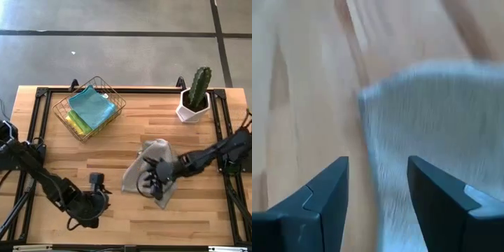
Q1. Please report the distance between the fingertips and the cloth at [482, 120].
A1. That's about 0.100 metres.

